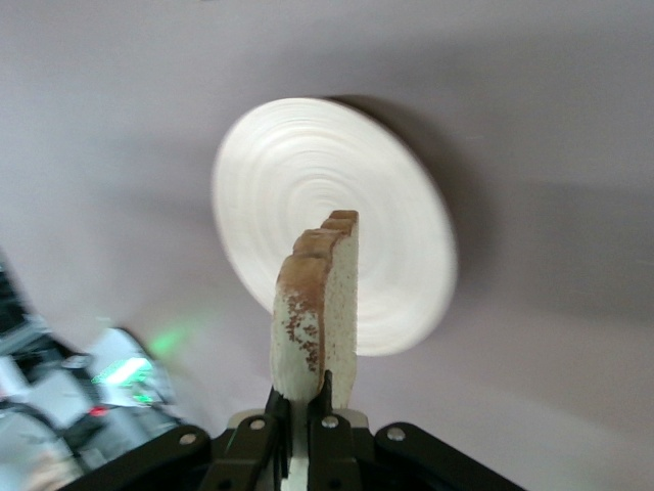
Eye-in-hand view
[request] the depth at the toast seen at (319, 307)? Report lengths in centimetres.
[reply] Looks like 13.2 cm.
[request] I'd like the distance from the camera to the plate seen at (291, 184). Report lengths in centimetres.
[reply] Around 45.1 cm.
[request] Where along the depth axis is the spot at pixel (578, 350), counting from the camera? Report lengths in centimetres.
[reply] About 37.4 cm.
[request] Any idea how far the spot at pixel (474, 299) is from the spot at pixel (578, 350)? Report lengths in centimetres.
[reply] Approximately 10.4 cm.
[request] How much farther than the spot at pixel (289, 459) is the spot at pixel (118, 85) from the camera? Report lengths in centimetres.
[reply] 44.8 cm, approximately.
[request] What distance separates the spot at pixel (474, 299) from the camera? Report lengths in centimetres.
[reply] About 41.2 cm.
